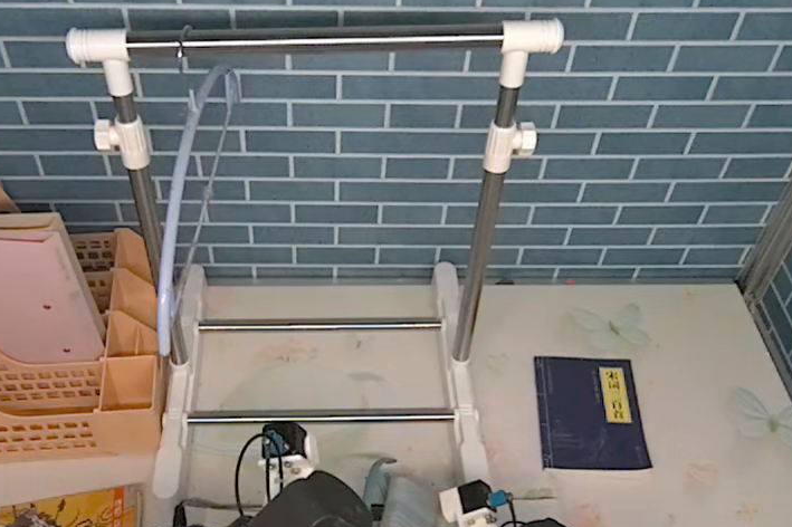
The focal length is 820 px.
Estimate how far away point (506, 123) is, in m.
0.80
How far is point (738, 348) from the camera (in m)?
1.18
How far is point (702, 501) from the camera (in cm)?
102.7
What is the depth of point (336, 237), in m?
1.22
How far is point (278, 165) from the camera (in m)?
1.11
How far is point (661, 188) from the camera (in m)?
1.15
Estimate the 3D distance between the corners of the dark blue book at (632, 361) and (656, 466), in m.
0.16
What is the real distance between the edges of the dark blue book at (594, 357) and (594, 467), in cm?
16.5
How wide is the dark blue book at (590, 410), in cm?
13.9
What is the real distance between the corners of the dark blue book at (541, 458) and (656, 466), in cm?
14.1
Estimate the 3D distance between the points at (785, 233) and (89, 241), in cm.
100.8
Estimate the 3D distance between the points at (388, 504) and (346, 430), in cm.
18.8
